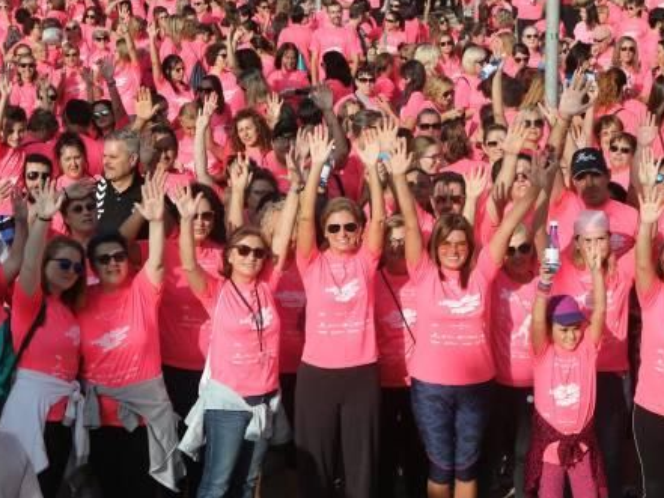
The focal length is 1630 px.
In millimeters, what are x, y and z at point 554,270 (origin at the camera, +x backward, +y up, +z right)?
(-7114, -91, 971)

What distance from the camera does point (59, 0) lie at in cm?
1819

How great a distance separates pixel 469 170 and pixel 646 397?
1.96m

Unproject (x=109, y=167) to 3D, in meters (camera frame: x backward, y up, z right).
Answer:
(-8.54, 0.43, -1.17)

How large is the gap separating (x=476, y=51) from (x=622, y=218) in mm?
4844

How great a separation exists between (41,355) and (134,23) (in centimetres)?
910

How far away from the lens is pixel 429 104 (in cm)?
1136

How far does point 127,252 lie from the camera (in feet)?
23.3

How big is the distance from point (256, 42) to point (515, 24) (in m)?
4.69

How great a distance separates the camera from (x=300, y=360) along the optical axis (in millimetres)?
7547

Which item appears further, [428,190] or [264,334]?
[428,190]

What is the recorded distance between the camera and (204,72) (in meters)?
13.8

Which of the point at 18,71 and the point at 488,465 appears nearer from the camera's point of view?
the point at 488,465

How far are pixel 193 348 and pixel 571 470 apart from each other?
1800 mm

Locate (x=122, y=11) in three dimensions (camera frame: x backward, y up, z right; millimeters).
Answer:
(-17220, 2535, -2231)

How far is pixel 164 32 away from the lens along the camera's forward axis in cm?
1513

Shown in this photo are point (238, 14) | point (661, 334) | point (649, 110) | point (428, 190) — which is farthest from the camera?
point (238, 14)

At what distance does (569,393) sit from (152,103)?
478 cm

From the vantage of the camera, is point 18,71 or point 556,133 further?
point 18,71

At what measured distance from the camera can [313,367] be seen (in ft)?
23.3

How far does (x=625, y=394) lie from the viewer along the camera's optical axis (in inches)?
293

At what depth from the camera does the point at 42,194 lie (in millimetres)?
6862

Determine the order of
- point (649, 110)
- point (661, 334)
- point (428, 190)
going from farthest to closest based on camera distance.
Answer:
point (649, 110) → point (428, 190) → point (661, 334)
